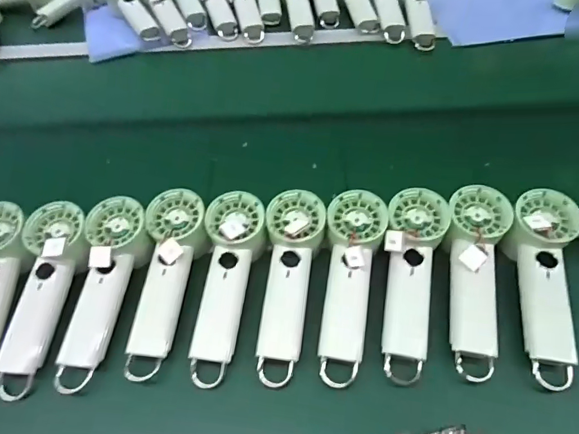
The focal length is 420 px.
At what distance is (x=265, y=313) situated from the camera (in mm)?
421

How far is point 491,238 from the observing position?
442 millimetres

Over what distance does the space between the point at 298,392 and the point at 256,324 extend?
76 millimetres

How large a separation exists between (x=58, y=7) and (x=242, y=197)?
64.0 centimetres

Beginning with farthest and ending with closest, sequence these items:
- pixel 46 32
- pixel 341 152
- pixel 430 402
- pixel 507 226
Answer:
pixel 46 32, pixel 341 152, pixel 507 226, pixel 430 402

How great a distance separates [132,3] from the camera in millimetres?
774

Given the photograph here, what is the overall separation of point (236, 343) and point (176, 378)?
65 mm

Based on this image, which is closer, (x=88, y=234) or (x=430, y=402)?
(x=430, y=402)

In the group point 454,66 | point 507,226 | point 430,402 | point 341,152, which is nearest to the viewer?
point 430,402

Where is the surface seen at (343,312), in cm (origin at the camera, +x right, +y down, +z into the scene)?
(5.4, 9.6, 42.0)

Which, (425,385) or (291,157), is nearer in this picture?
(425,385)

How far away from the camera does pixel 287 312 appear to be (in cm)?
42.0

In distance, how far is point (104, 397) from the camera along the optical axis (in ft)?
1.29

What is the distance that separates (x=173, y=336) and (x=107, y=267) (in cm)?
10.1

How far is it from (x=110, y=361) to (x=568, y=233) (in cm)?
48.0

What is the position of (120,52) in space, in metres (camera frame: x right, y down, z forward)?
(-0.308, -0.300, 0.748)

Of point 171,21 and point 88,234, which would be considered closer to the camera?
point 88,234

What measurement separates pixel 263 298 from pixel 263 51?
0.50 metres

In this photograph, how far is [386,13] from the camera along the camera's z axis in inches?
30.17

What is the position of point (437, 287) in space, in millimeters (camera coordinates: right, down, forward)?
(155, 74, 442)

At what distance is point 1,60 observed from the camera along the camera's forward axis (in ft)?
2.50

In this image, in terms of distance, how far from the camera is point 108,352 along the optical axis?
40.8cm

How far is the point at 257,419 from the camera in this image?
1.269 feet
